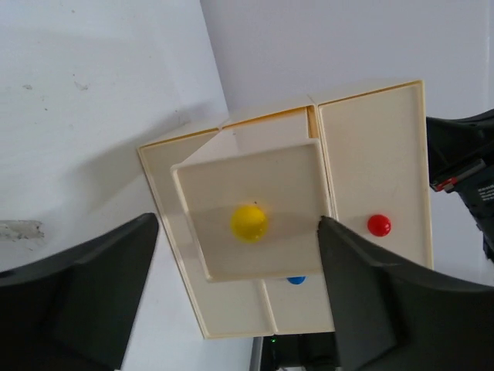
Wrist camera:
- The red knob at pixel (378, 223), left of the hand or right of it?
- Right
- How far do I need to slide sideways to line up with the yellow knob at pixel (249, 220)?
- Right by 0.7 cm
- Lateral offset, tool tip to the small pale scrap at pixel (12, 229)?
- Left by 10.9 cm
- how far till the fingertips are even with the red knob at pixel (378, 223)
- 6.0 cm
